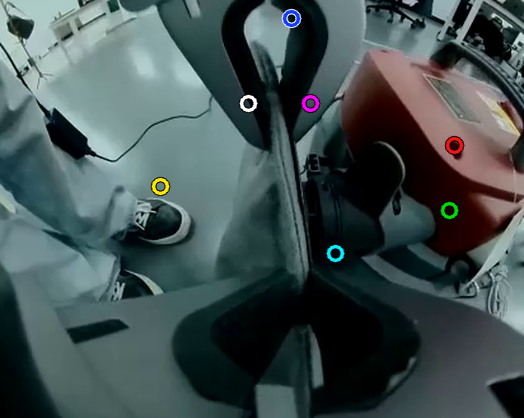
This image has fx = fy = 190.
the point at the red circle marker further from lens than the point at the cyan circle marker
no
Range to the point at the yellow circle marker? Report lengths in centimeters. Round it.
59
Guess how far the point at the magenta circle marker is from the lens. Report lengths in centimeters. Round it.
9
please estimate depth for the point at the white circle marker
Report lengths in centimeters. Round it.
9
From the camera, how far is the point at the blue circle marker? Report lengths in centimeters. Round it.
8
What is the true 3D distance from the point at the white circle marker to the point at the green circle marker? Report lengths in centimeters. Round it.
14
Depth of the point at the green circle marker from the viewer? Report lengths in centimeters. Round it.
9
